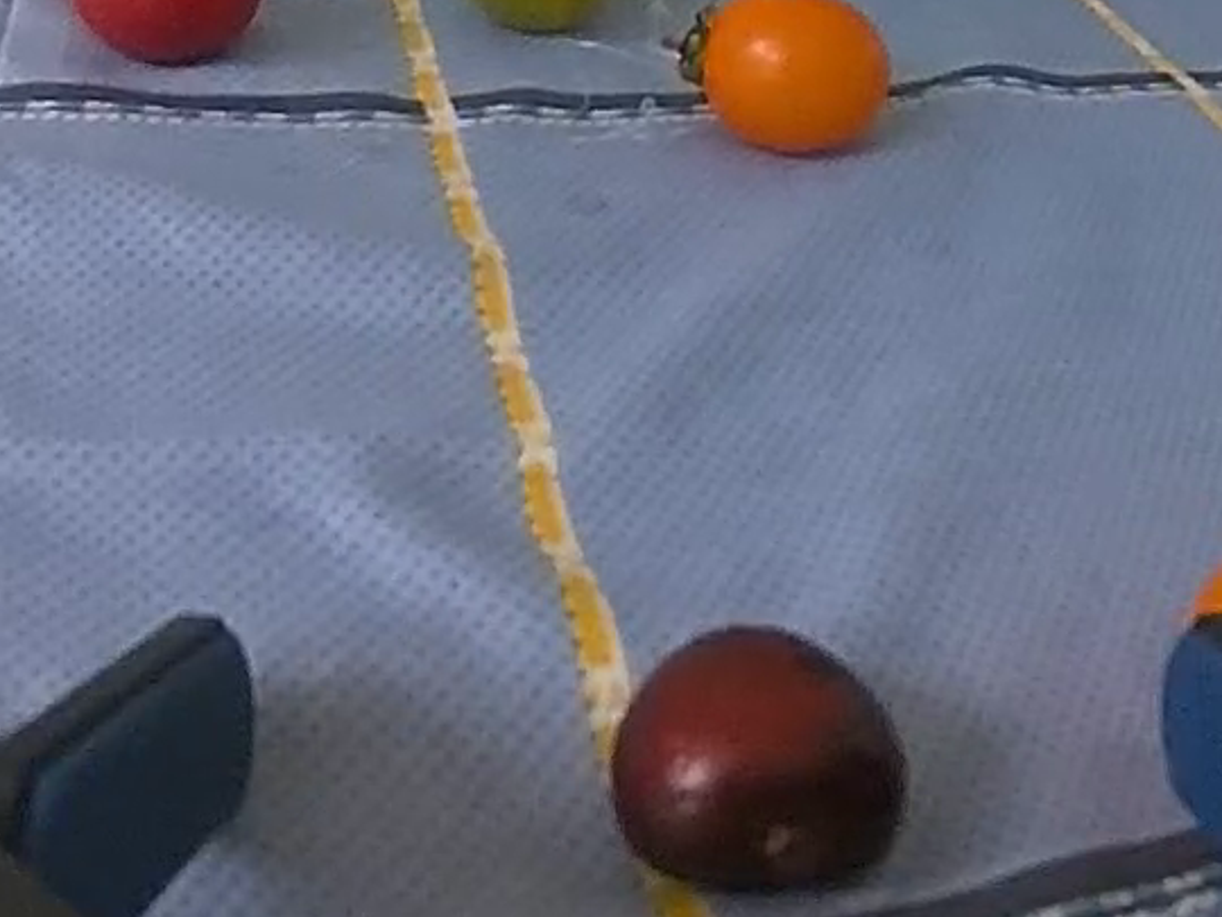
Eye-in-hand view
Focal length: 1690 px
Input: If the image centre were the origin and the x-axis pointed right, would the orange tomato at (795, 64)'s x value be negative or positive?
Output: Positive
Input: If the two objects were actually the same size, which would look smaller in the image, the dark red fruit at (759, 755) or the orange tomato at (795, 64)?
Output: The orange tomato
